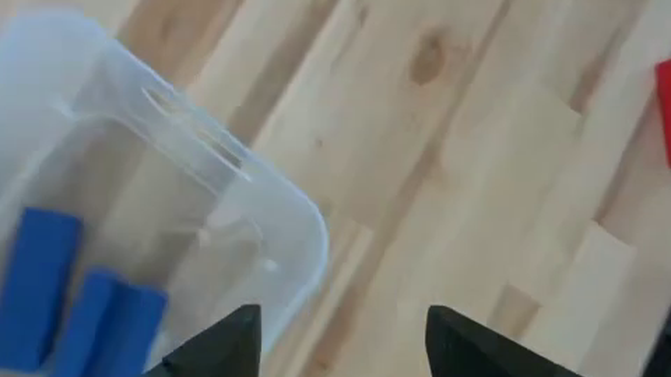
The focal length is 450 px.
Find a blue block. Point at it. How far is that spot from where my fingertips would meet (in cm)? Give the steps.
Where the fingertips would meet: pixel (352, 329), depth ≈ 11.0 cm
Blue block: pixel (48, 233), depth ≈ 20.8 cm
Ahead = object depth - fingertip depth = 20.8 - 11.0 = 9.8 cm
Right of the fingertips ≈ -13.1 cm
Down from the fingertips ≈ -2.7 cm
Straight-line distance = sqrt(ahead^2 + right^2 + down^2) = sqrt(9.8^2 + (-13.1)^2 + (-2.7)^2) = 16.6 cm
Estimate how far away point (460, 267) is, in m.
0.29
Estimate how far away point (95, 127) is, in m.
0.23
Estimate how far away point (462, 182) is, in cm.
28.6
